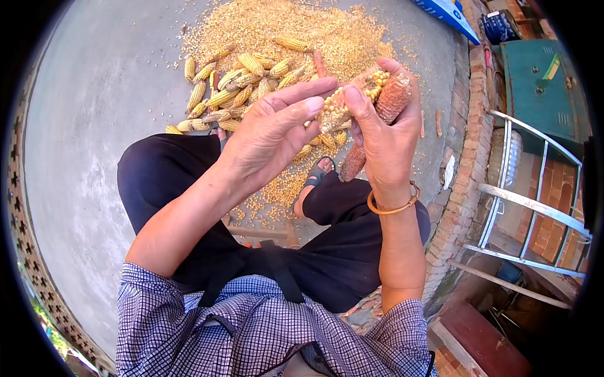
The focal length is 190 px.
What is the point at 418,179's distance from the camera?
0.84m

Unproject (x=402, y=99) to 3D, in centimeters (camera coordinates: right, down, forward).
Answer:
(9.1, -8.0, 14.8)

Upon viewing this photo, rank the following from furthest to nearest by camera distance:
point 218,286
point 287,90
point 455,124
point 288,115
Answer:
point 455,124, point 218,286, point 287,90, point 288,115

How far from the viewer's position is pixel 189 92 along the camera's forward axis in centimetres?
56.2

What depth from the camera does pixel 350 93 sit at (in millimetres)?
151

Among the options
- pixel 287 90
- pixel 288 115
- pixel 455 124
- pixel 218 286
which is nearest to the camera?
pixel 288 115

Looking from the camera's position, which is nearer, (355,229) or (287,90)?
(287,90)

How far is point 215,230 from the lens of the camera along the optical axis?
34.4cm

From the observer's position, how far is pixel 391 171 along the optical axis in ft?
0.56

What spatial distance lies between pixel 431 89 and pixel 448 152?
36.3cm

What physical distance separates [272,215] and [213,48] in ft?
2.29

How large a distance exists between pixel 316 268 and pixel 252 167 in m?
0.28

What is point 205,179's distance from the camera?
189mm

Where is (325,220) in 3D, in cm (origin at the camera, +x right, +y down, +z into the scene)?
(6.2, 9.3, 53.1)

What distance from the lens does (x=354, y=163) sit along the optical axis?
24.4cm

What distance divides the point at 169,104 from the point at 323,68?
58.2cm

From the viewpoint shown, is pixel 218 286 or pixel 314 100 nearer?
pixel 314 100

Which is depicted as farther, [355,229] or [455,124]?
[455,124]

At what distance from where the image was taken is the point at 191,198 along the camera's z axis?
188mm

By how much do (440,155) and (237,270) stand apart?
1050mm

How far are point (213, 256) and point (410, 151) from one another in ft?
1.17

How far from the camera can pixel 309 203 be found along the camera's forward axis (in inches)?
24.27

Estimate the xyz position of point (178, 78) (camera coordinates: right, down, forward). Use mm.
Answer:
(-469, -408, 536)
